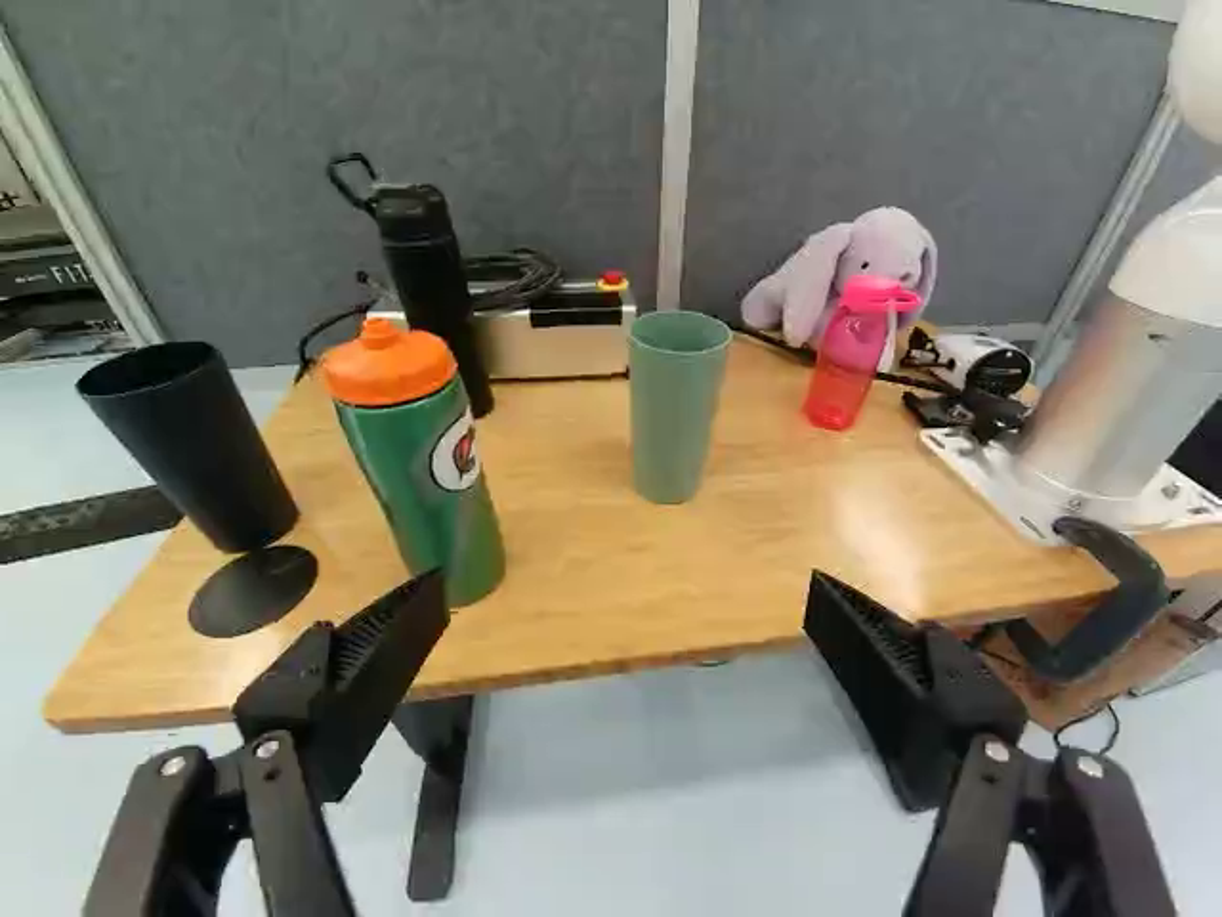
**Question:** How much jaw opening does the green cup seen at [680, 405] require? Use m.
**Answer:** 0.077 metres.

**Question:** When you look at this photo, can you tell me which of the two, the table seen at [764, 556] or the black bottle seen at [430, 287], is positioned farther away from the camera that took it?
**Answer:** The black bottle.

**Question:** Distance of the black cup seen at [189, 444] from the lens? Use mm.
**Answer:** 336 millimetres.

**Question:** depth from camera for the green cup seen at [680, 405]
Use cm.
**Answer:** 38.8 centimetres.

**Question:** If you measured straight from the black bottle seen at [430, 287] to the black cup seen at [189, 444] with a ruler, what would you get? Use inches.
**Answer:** 10.2 inches.

